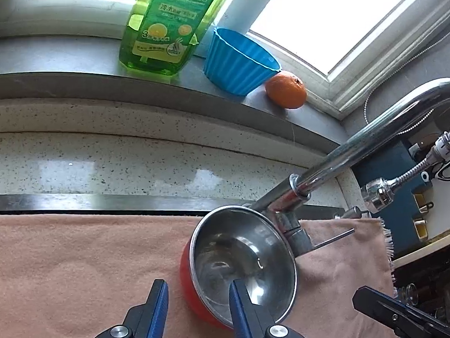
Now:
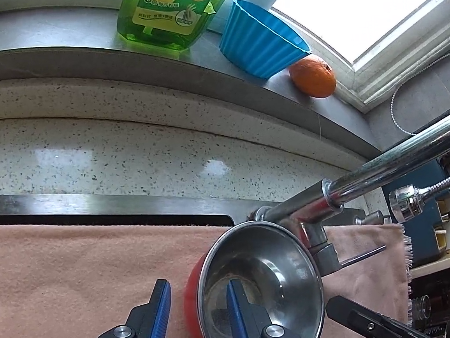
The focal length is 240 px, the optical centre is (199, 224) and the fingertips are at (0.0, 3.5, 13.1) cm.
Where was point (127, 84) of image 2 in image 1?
[128, 104]
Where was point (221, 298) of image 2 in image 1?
[210, 271]
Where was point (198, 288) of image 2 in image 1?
[190, 262]
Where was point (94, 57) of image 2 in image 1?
[102, 82]
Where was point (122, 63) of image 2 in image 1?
[124, 87]
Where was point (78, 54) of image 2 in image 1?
[89, 79]
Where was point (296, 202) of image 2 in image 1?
[272, 196]
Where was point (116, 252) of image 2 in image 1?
[125, 235]
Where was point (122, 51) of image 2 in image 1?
[124, 77]
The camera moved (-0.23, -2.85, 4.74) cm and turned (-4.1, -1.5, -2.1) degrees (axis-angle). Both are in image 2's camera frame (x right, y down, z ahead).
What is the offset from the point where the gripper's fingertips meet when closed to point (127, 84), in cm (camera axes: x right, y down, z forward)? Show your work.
In image 1: (128, 104)
Lens distortion: too large to triangulate
Depth ≈ 20.7 cm
Right of the camera ≈ -7.3 cm
Down from the camera ≈ -14.4 cm
From the fingertips = (right, down, depth) - fingertips = (-7.3, -14.4, 20.7) - (0.0, 3.5, 13.1) = (-7.3, -17.9, 7.6) cm
Would the fingertips close on that exact spot? no
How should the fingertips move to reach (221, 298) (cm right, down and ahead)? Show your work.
In image 1: (210, 271)
Lens distortion: small
With the camera's turn undone = (210, 271) rotated by (4.1, 1.5, 2.1) degrees = (215, 254)
Shift in y = 254 - 298 = -44 px
Pixels from centre = 254 - 224 = 30 px
Depth = (focal length · move down - pixels from centre · move ahead) / shift = (240 · (-2.85) - 30 · 4.74) / (-44) = (-684 - 142.2) / (-44) = -826.2 / (-44) = 18.8 cm
Right of the camera ≈ 1.8 cm
Down from the camera ≈ 6.0 cm
From the fingertips = (right, down, depth) - fingertips = (1.8, 6.0, 18.8) - (0.0, 3.5, 13.1) = (1.8, 2.5, 5.7) cm
Would the fingertips close on that exact spot? no
